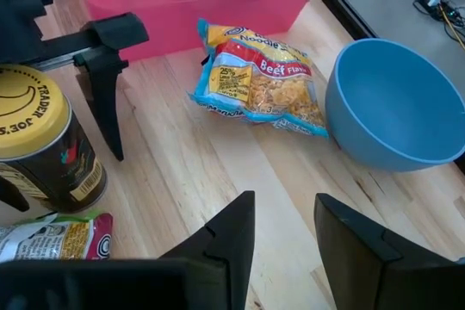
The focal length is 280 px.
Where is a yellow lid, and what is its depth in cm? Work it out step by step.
Location: (27, 108)
Edges: (27, 67), (27, 154)
Span in pixels = 154 - 67 = 87 px
Real span ≈ 4.5 cm
Distance = focal length * real span / span in pixels = 280 * 4.5 / 87 = 14.5 cm
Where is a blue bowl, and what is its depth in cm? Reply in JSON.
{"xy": [399, 120], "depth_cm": 33.5}
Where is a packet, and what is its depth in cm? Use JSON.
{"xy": [255, 86], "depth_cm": 26.2}
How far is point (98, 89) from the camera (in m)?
0.193
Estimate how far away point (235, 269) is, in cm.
6.5
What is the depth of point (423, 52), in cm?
209.9
